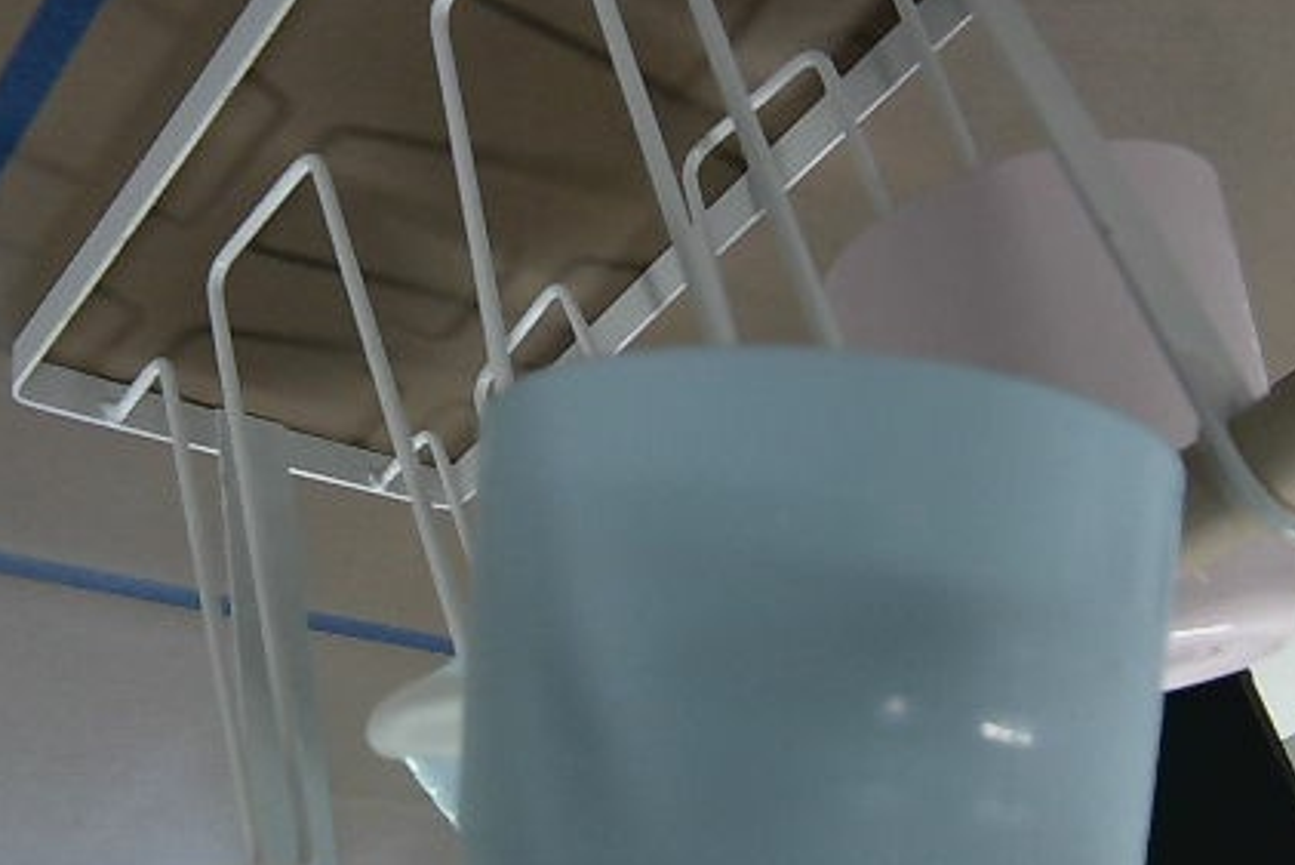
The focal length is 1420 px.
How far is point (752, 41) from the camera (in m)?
0.32
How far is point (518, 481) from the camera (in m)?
0.12
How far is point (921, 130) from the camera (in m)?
0.36
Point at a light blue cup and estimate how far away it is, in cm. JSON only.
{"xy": [816, 669], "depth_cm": 10.7}
